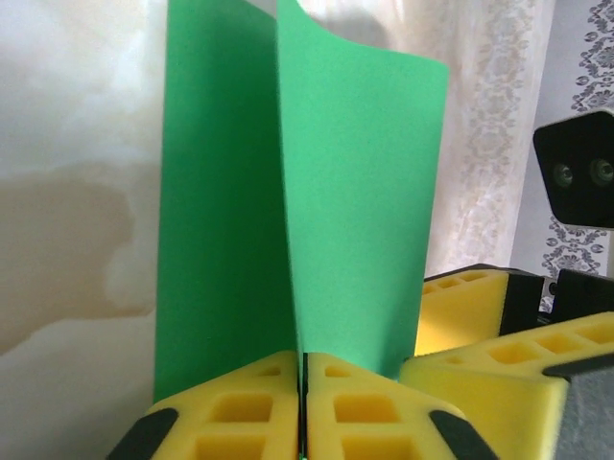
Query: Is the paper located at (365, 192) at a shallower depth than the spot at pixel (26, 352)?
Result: no
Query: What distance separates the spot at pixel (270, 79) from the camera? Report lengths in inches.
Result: 3.5 in
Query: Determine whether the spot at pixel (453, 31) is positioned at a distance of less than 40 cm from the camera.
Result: yes
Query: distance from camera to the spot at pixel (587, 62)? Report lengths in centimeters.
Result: 51.9 cm
